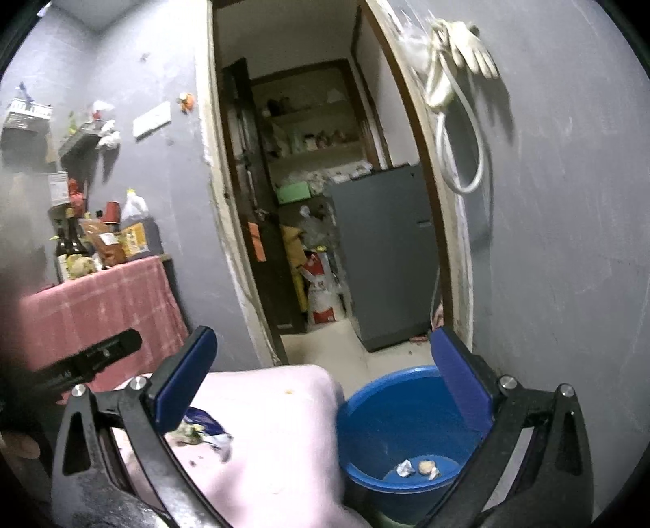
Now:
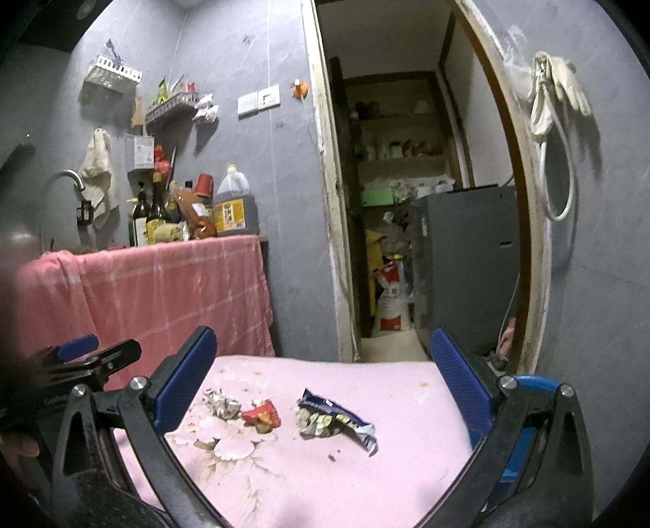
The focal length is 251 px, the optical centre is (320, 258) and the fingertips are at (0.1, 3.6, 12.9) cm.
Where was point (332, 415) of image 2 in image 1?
[192, 425]
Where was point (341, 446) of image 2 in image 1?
[203, 453]
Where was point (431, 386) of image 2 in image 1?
[297, 393]
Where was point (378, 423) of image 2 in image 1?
[237, 432]
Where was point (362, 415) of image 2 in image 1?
[226, 424]
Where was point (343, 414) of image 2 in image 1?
[201, 423]
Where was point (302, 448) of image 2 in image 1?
[178, 453]
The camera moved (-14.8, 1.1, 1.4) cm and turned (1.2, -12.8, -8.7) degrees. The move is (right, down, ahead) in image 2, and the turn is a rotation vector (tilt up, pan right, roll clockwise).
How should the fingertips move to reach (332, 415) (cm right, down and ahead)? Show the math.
Same point in image 1: (192, 425)
Lens distortion: too large to triangulate
Depth by eye ≈ 24.3 cm
Right of the camera ≈ 1.4 cm
Down from the camera ≈ 17.9 cm
Offset = (right, down, depth) − fingertips = (1.4, 17.9, 24.3) − (0.1, 3.6, 12.9) = (1.3, 14.3, 11.4) cm
Between the fingers? no
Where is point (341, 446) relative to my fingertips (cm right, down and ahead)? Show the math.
Same point in image 1: (203, 453)
Lens distortion: too large to triangulate
Depth by eye ≈ 21.6 cm
Right of the camera ≈ 2.3 cm
Down from the camera ≈ 20.8 cm
Offset = (right, down, depth) − fingertips = (2.3, 20.8, 21.6) − (0.1, 3.6, 12.9) = (2.2, 17.2, 8.7) cm
Between the fingers? no
